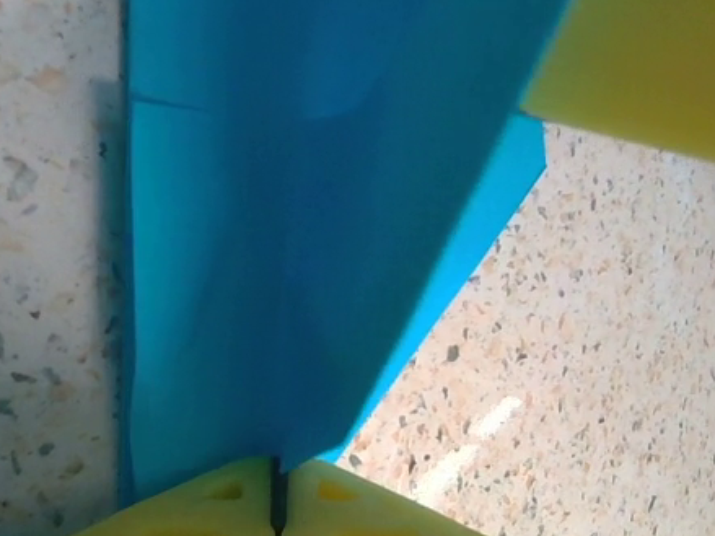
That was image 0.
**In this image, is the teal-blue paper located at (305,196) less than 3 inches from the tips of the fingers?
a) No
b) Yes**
b

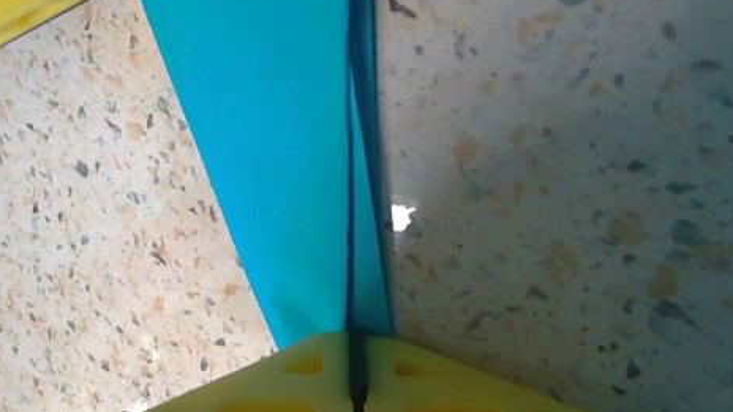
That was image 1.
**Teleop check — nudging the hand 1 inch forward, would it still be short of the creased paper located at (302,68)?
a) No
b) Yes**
a

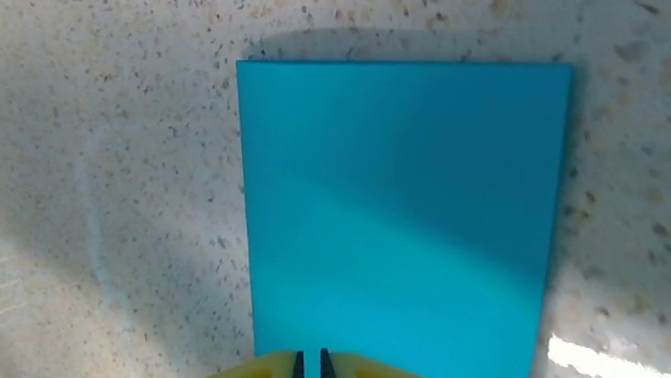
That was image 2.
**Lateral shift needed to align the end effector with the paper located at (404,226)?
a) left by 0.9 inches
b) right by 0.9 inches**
b

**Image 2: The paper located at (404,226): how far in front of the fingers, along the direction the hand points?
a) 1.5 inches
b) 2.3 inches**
a

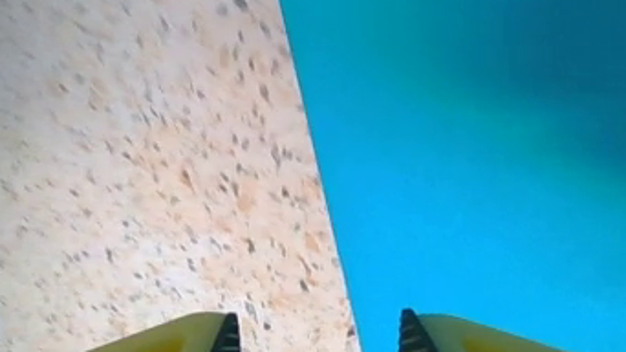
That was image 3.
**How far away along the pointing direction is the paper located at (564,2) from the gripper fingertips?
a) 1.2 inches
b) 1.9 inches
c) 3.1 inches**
b

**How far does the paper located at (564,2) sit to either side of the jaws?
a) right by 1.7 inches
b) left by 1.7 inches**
a

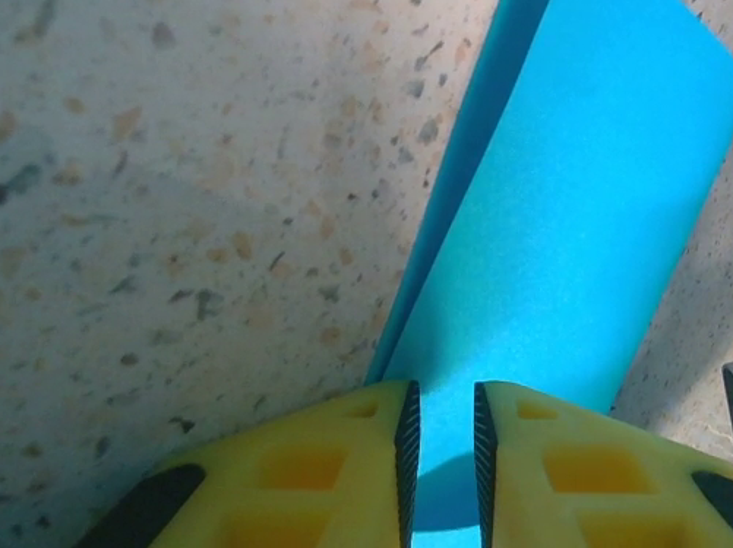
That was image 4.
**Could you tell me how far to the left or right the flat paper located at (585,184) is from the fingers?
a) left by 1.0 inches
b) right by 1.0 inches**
b

